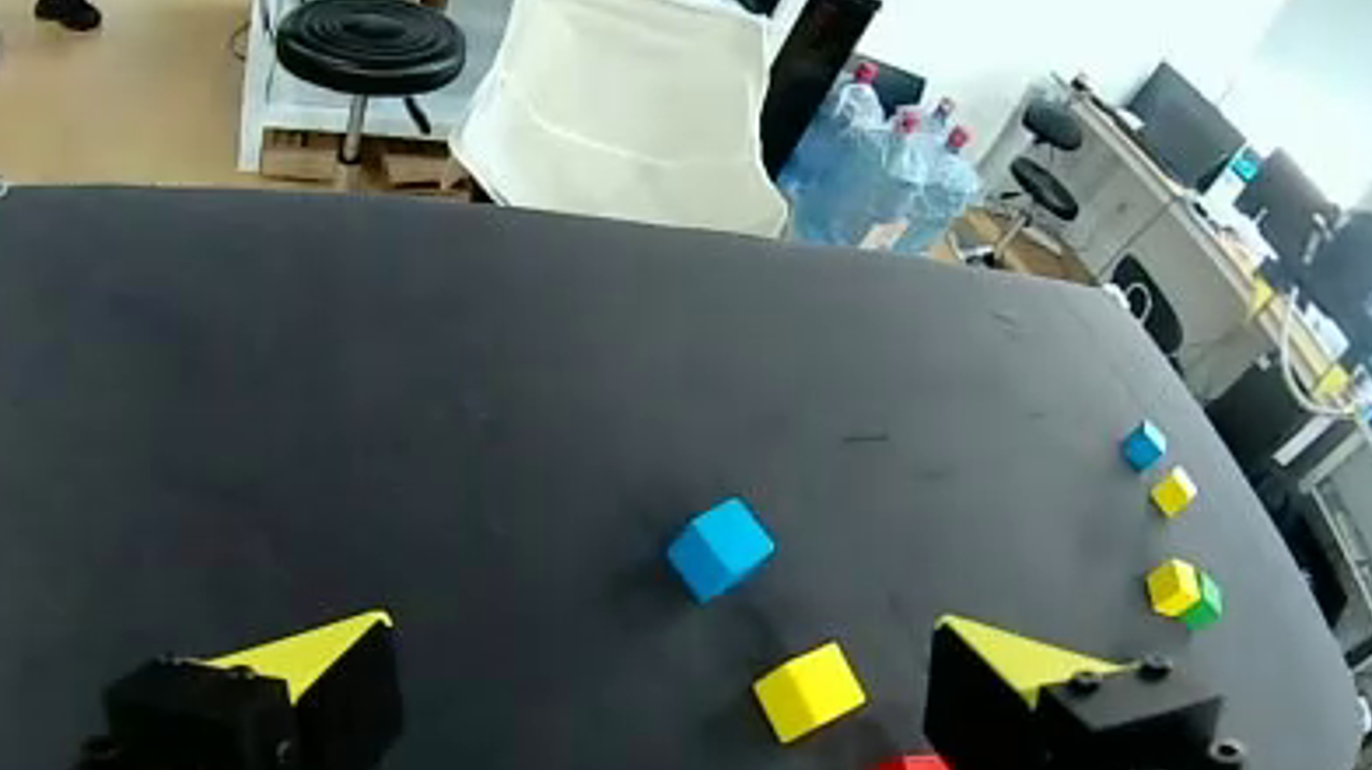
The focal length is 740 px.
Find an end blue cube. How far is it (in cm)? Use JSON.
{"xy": [722, 544], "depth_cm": 31.1}
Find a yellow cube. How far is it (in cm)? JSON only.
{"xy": [810, 691], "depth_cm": 27.6}
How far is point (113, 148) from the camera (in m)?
1.33
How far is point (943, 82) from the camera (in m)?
2.58
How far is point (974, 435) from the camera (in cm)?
49.6
